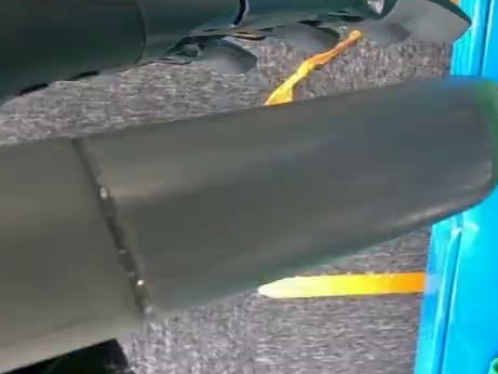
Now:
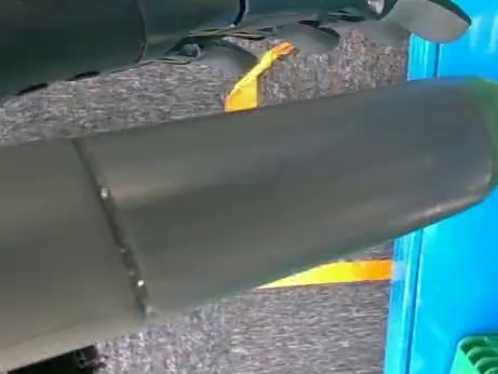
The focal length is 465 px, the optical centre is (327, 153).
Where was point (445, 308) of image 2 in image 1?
[479, 326]
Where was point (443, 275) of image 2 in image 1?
[478, 292]
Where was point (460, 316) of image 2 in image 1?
[494, 334]
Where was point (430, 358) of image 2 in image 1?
out of view
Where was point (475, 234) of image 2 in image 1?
out of view
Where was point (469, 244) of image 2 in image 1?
out of view
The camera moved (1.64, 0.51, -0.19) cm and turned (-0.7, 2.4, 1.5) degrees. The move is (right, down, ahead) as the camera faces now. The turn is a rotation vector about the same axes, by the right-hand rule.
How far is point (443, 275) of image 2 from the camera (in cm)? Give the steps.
Same point in image 1: (478, 292)
Lens distortion: small
Without the rotation = (478, 292) rotated by (0.7, -2.4, -1.5) degrees = (460, 280)
Parallax in x = 460 - 443 = 17 px
Pixels from centre = 460 - 327 = 133 px
Depth = (focal length · move right - pixels from centre · move ahead) / parallax = (465 · 1.64 - 133 · (-0.19)) / 17 = (762.6 - (-25.27)) / 17 = 787.87 / 17 = 46.3 cm
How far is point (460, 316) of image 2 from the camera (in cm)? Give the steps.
Same point in image 1: (494, 334)
Lens distortion: small
Without the rotation = (494, 334) rotated by (0.7, -2.4, -1.5) degrees = (476, 321)
Parallax in x = 476 - 460 = 16 px
Pixels from centre = 476 - 327 = 149 px
Depth = (focal length · move right - pixels from centre · move ahead) / parallax = (465 · 1.64 - 149 · (-0.19)) / 16 = (762.6 - (-28.31)) / 16 = 790.91 / 16 = 49.4 cm
